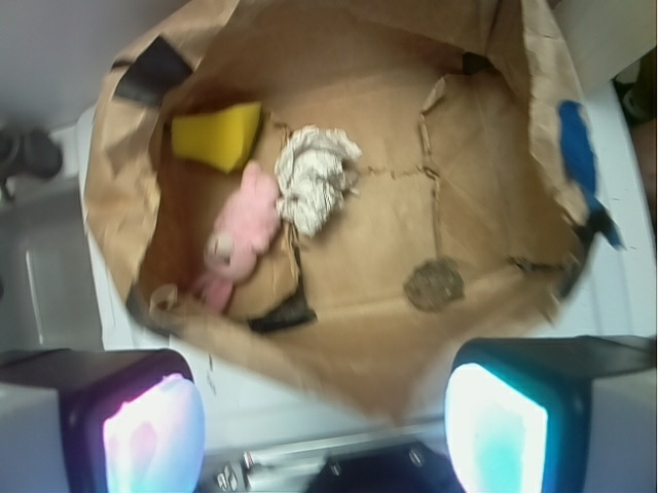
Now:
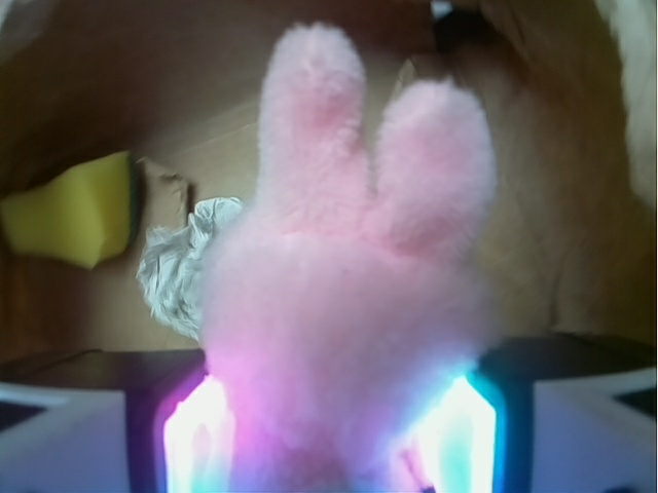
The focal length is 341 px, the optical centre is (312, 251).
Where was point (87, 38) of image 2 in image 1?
[257, 30]
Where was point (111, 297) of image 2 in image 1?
[226, 196]
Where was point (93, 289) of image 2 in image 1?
[213, 189]
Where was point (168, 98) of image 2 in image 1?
[285, 73]
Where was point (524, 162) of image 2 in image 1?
[505, 153]
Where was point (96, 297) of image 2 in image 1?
[215, 194]
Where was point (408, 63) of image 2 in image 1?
[442, 78]
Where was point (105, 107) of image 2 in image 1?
[246, 72]
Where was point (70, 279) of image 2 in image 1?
[198, 181]
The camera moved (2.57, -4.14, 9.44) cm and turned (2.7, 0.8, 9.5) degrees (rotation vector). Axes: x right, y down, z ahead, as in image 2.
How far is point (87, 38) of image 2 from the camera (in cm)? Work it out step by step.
Match in image 1: (257, 30)
Lens distortion: too large to triangulate
Depth by eye: about 11.8 cm
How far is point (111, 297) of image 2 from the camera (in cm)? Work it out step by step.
Match in image 1: (226, 196)
Lens distortion: small
Corrected for the turn = (226, 196) rotated by (-2.7, -0.8, -9.5) degrees = (215, 227)
Disparity in x = 215 - 111 = 104 px
Pixels from centre = 215 - 312 = -97 px
Depth = (focal length * move right - pixels from centre * move ahead) / disparity = (341 * 2.57 - (-97) * 9.44) / 104 = (876.37 - (-915.68)) / 104 = 1792.05 / 104 = 17.2 cm
